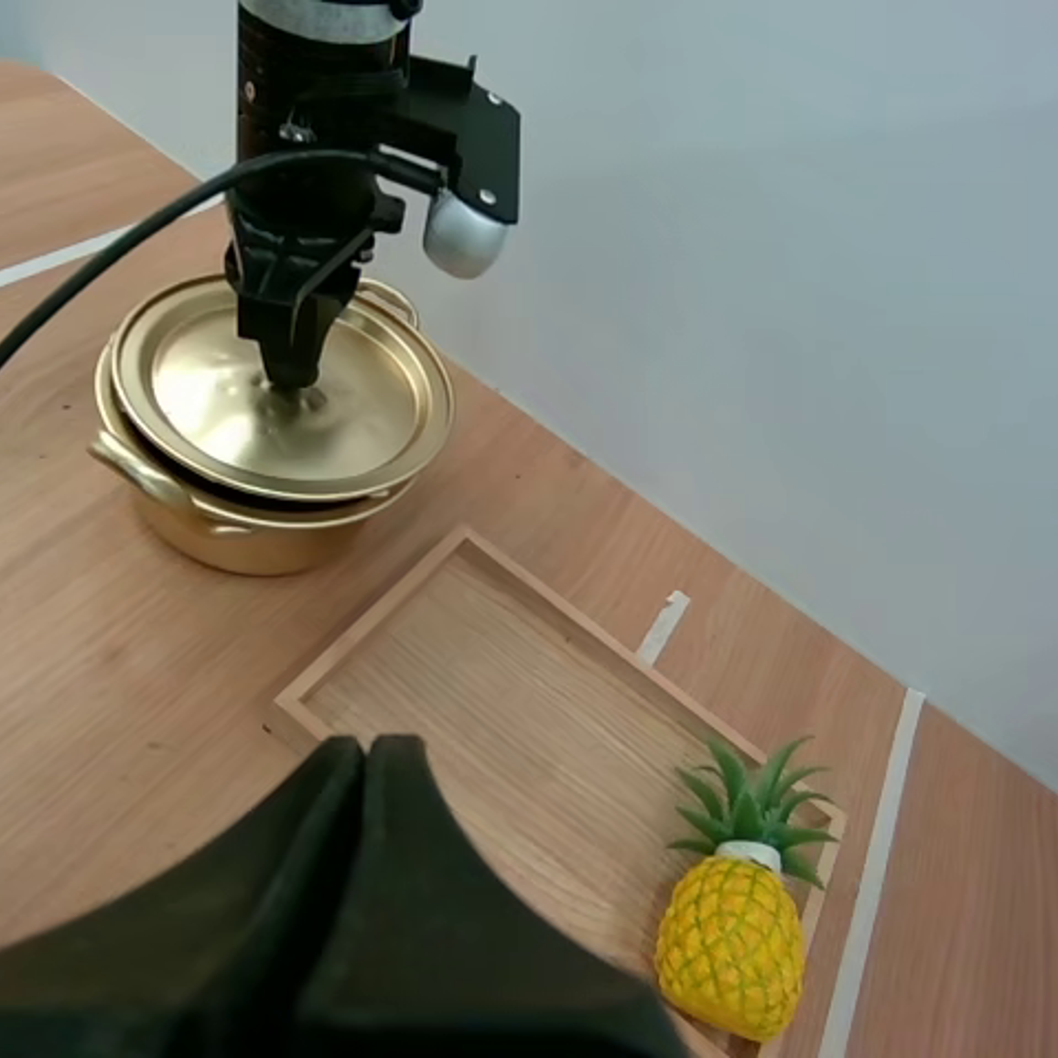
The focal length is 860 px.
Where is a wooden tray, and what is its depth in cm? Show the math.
Location: (558, 739)
Edge pixels: (357, 621), (673, 839)
Apparent size = √((673 - 357)² + (839 - 621)²) = 384 px
True size ≈ 19.0 cm
Depth = focal length × true size / apparent size = 860 × 19.0 / 384 = 42.6 cm
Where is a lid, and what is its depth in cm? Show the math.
Location: (353, 435)
Edge pixels: (114, 368), (450, 416)
Apparent size = √((450 - 114)² + (416 - 368)²) = 339 px
True size ≈ 16.6 cm
Depth = focal length × true size / apparent size = 860 × 16.6 / 339 = 42.1 cm
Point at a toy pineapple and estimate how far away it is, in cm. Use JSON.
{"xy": [730, 959], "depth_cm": 33.8}
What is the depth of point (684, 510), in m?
0.583
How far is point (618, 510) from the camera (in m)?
0.577
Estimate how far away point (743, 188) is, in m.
0.454
